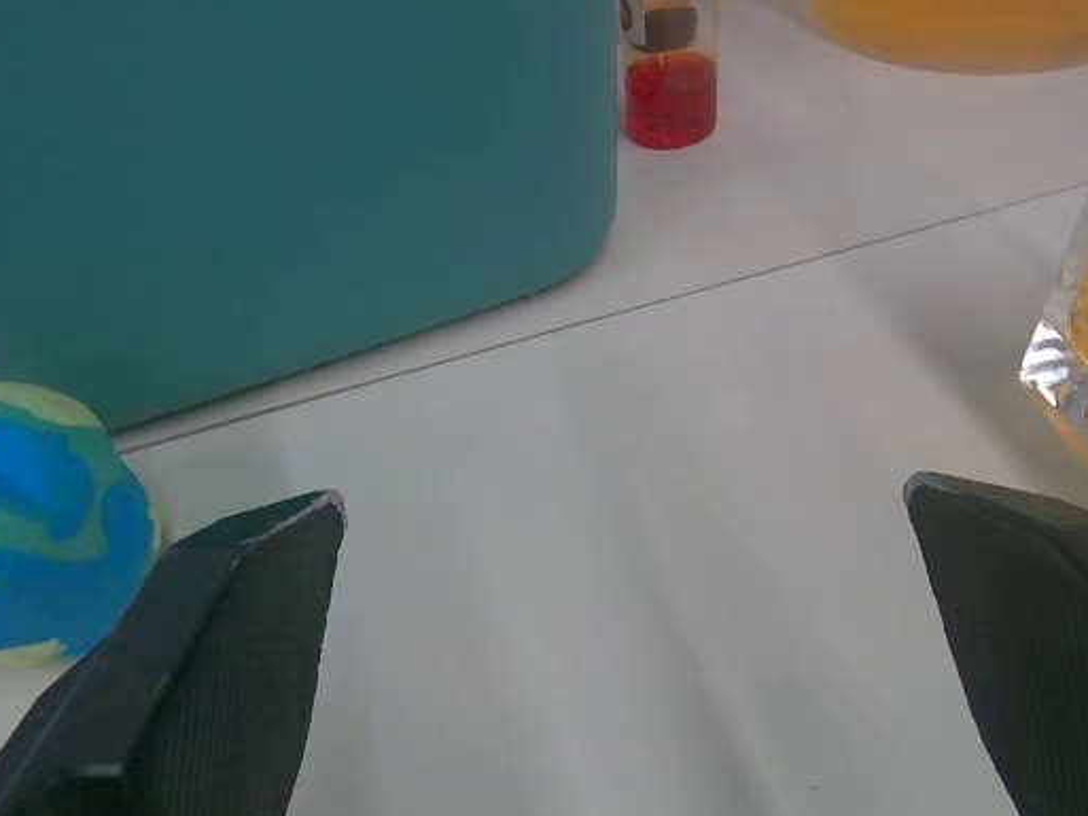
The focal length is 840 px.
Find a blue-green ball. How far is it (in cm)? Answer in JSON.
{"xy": [7, 522], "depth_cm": 18.3}
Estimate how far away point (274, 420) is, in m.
0.278
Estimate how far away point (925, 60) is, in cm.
36.8
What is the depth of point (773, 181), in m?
0.342
